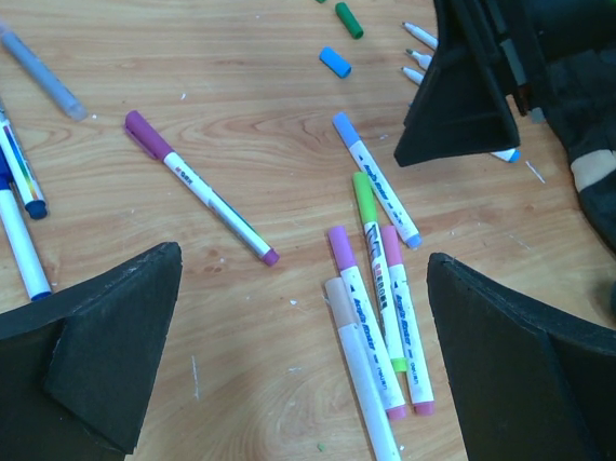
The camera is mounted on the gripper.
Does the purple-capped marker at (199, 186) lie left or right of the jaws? left
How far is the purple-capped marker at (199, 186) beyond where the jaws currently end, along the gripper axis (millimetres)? 102 millimetres
